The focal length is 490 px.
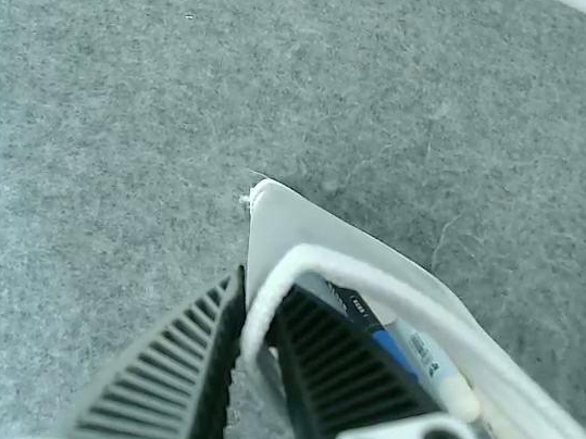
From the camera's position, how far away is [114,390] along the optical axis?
8.6 cm

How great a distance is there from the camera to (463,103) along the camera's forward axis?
31.8 cm

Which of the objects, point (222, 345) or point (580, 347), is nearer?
point (222, 345)

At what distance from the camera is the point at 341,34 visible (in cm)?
31.8

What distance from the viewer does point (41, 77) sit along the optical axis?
0.937 feet

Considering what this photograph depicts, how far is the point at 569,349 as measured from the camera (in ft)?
0.964

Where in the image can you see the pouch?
(281, 222)

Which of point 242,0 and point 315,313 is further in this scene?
point 242,0

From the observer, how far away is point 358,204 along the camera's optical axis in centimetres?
29.2

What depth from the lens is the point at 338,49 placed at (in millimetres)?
315

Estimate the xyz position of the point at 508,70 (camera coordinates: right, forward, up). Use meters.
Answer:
(0.144, 0.329, 0.100)

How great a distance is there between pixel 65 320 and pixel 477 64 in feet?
0.964

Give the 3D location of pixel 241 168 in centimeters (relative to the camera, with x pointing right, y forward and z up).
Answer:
(-3.0, 28.8, 3.0)

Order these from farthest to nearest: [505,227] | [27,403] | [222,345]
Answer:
[505,227], [27,403], [222,345]

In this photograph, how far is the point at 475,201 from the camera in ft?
0.995

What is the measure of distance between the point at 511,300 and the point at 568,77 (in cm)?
16.1

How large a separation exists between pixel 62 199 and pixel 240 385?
13.9 centimetres

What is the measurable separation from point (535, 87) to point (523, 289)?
0.449 feet
